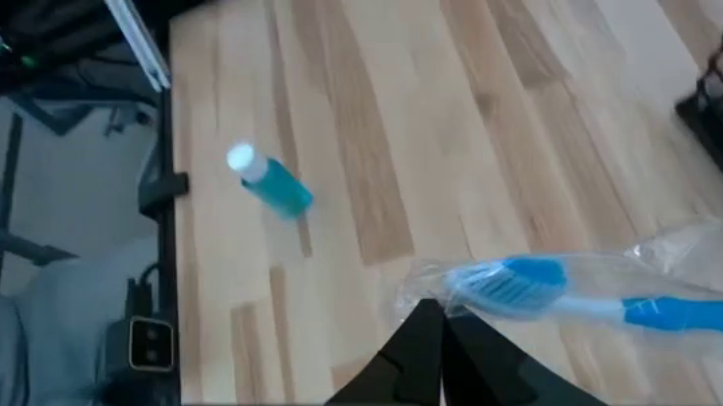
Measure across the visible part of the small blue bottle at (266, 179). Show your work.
True span ≈ 3.2 cm
Opposite edges: (254, 192), (281, 165)
Apparent span = √((281 - 254)² + (192 - 165)²) = 38 px
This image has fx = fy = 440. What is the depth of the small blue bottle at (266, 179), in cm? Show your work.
Distance from the camera = focal length · true span / apparent span = 440 · 3.2 / 38 = 37.1 cm
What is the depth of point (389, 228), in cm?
37.6
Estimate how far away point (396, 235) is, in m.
0.373
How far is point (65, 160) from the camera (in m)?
1.744
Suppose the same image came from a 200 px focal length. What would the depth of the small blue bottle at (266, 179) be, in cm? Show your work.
Distance from the camera = focal length · true span / apparent span = 200 · 3.2 / 38 = 16.8 cm
